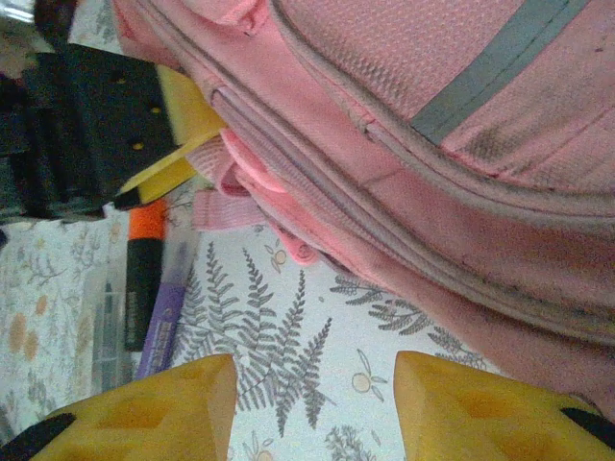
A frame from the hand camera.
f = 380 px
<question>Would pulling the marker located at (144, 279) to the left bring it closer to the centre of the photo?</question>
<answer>no</answer>
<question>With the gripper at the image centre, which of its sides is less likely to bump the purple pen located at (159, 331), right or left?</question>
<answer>right</answer>
